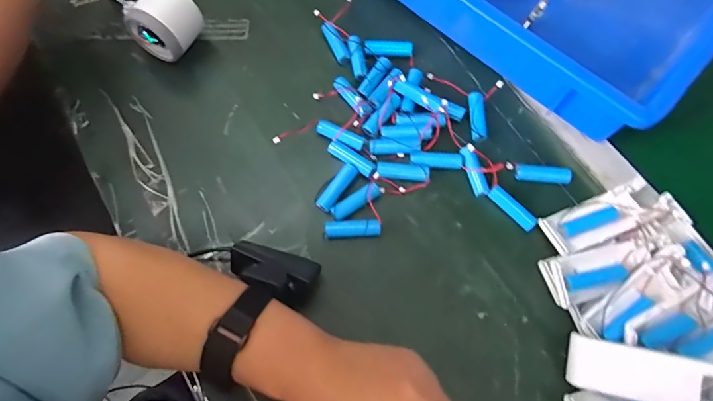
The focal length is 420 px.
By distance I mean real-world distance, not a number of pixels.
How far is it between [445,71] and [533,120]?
0.103 meters

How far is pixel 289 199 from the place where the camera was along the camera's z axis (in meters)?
0.393

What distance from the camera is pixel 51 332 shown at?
22.5 centimetres

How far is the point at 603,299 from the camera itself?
0.343 m

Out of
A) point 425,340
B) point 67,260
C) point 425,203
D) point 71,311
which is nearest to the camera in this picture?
point 71,311

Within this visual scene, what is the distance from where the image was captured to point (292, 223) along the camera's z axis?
385 mm

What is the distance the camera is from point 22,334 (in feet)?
0.701

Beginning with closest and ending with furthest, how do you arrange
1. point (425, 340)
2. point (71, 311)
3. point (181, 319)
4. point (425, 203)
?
point (71, 311), point (181, 319), point (425, 340), point (425, 203)

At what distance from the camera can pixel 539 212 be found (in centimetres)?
39.4

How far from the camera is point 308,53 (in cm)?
44.9

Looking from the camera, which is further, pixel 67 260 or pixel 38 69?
pixel 38 69

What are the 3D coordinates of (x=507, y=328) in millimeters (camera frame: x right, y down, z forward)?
(129, 109, 356)

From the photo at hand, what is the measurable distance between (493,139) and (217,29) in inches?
12.54

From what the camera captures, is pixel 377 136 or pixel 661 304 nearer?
pixel 661 304

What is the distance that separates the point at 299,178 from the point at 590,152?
292 mm

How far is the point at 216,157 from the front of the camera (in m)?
0.409

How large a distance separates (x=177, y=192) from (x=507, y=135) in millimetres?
329

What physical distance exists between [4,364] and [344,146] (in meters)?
0.290

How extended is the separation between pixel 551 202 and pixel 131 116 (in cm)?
42.1

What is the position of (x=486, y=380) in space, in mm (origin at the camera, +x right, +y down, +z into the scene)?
(107, 148, 344)

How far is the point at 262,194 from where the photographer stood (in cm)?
39.5

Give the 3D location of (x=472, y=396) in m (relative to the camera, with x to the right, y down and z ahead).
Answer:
(0.094, 0.159, 0.339)

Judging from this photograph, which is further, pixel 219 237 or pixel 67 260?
pixel 219 237
